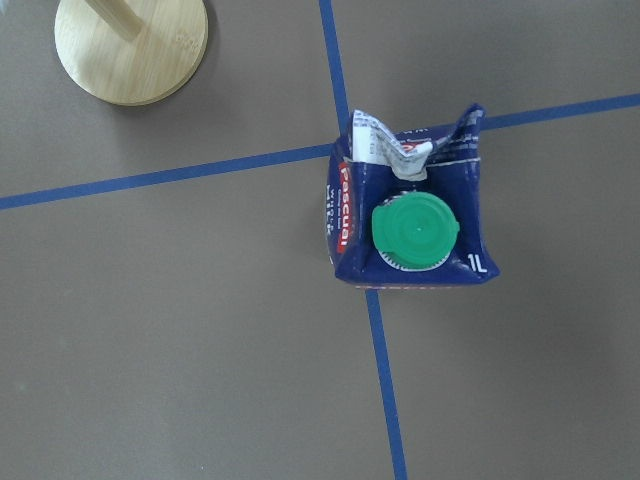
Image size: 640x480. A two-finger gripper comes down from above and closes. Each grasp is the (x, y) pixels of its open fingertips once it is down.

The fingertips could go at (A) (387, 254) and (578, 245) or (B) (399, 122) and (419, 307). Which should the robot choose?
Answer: B

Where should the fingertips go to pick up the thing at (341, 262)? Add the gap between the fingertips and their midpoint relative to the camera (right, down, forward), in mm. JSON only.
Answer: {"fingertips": [[326, 212], [491, 201]], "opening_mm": 74, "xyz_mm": [40, -16, 210]}

